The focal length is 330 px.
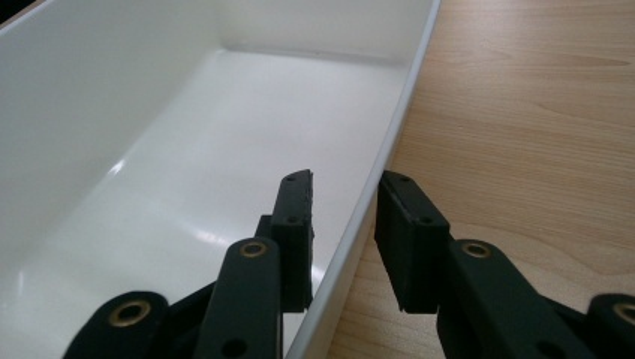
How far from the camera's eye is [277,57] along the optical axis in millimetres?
276

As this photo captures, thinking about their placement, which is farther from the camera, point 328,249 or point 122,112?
point 122,112

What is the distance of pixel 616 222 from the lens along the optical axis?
160mm

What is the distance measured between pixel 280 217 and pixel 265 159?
141 millimetres

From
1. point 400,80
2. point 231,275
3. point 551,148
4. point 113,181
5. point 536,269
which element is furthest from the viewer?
point 400,80

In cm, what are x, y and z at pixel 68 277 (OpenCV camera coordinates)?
(-13.9, 5.5, 18.1)

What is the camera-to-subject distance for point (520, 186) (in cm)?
17.9

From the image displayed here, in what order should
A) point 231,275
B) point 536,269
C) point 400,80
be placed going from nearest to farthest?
point 231,275, point 536,269, point 400,80

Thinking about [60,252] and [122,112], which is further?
[122,112]

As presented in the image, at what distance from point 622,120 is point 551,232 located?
3.79 inches

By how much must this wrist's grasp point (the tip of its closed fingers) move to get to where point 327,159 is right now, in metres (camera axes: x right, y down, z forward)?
(-0.002, -0.019, 0.096)

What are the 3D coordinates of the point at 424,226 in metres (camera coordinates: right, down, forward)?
(0.024, 0.011, 0.072)

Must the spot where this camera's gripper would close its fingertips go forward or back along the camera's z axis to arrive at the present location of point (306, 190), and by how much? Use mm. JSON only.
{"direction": "back", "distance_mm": 22}

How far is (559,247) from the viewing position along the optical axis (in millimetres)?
157

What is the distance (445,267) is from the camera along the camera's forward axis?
0.072m

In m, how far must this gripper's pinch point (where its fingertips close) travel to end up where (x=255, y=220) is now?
0.090

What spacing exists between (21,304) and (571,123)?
0.334 meters

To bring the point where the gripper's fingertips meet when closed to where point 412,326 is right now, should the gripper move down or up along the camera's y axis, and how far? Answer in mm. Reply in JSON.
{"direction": "down", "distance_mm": 60}

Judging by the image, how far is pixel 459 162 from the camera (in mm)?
194

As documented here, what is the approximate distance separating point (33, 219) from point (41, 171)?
2.8 centimetres

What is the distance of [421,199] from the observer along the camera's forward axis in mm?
82

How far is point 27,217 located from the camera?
18.5 cm

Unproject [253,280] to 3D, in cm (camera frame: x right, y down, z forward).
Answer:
(-1.2, 1.9, 6.1)

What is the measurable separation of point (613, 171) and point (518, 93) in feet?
0.240

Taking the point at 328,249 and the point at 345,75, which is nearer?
the point at 328,249

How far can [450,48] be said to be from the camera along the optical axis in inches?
10.12

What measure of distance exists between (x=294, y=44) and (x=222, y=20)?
6.7cm
